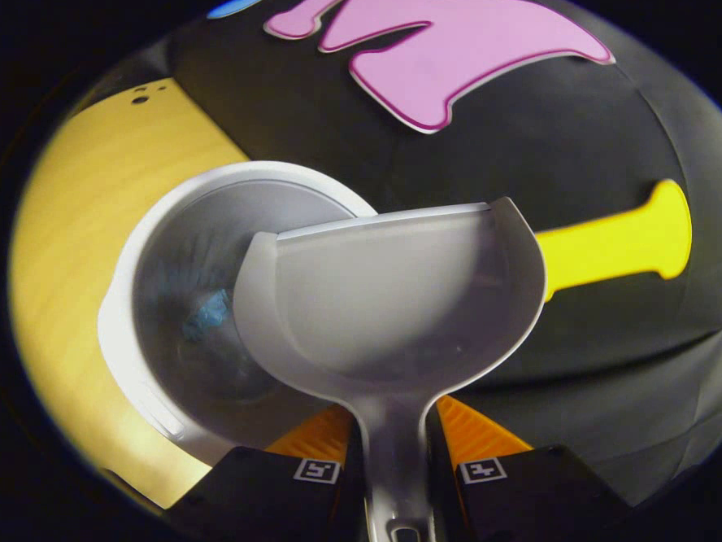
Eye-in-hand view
1. Let me check the distance from point column 395, row 264 to point column 291, row 113. Measure in inches.
15.8 inches.
2. Point column 393, row 417 from point column 332, row 436, distance in inches?
1.2 inches.
3. Which one is more distant from the lens: point column 393, row 417 or point column 437, row 347?
Point column 437, row 347.
4. point column 332, row 436 vs point column 395, row 264, which is further away
Point column 395, row 264.
5. depth of point column 438, row 454
Measure in inches.
2.8 inches.
